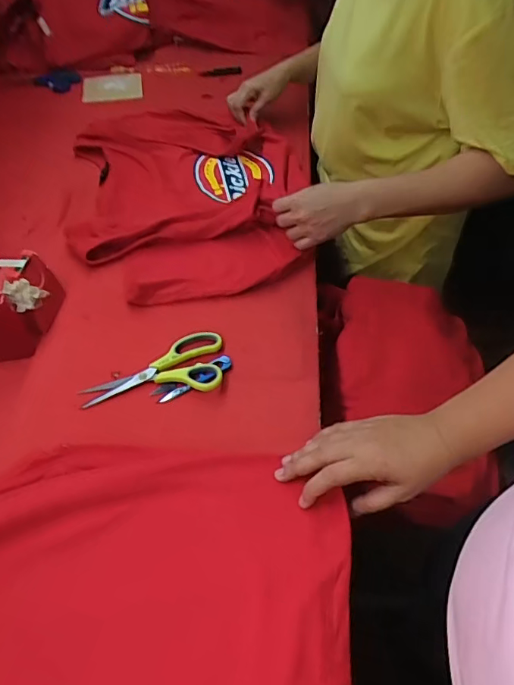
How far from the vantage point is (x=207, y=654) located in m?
0.432

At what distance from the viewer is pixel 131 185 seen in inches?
33.54

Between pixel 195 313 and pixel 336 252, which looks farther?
pixel 336 252

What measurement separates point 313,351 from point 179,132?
1.734 feet

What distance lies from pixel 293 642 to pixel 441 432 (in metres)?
0.234

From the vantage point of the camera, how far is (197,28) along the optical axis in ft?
4.023

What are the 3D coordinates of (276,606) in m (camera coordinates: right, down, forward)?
(0.017, 0.239, 0.449)

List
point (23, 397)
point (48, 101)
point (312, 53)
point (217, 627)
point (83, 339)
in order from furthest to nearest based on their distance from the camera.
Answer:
point (48, 101) > point (312, 53) > point (83, 339) > point (23, 397) > point (217, 627)

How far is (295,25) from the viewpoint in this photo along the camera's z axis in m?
1.114

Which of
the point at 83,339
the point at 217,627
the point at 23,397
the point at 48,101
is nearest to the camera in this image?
the point at 217,627

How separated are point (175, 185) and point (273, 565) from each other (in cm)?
63.6

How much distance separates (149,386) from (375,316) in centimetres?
35.3

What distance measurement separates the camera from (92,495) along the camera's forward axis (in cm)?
51.1

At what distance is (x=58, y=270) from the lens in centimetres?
73.3

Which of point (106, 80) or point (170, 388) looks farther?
point (106, 80)

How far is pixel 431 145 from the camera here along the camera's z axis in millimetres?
710

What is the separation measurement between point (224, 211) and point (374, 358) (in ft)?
1.069

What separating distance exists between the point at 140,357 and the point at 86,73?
0.837 metres

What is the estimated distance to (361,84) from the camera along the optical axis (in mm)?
665

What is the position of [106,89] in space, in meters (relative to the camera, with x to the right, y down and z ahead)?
(-0.328, -0.552, 1.084)

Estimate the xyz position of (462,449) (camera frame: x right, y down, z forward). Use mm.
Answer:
(196, 103, 476)

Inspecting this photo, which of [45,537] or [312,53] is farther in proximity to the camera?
[312,53]

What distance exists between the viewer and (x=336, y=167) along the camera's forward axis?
0.797 meters
